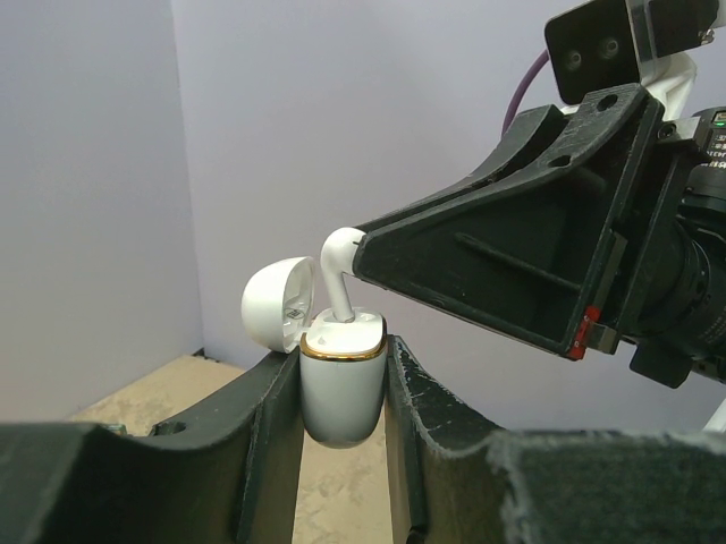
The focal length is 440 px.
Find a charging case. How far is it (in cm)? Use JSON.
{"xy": [344, 356], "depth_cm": 10.9}
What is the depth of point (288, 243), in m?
0.781
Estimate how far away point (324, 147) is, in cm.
70.2
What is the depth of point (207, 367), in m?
0.835
